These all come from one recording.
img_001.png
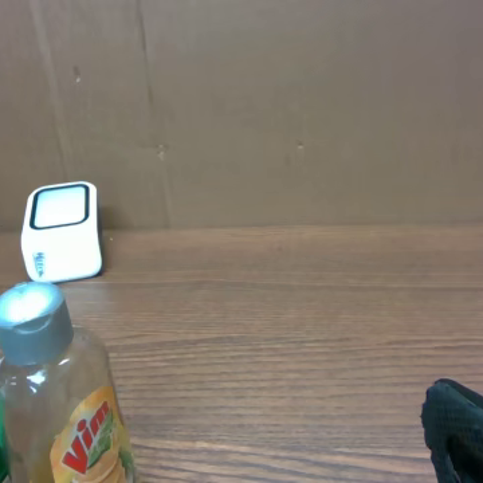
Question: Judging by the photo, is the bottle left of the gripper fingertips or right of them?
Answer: Left.

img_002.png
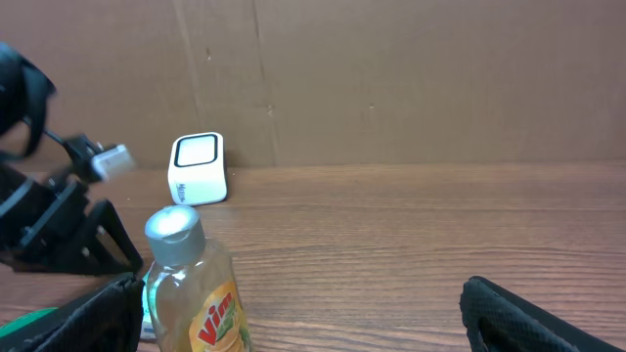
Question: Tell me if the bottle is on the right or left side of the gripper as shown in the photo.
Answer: Left.

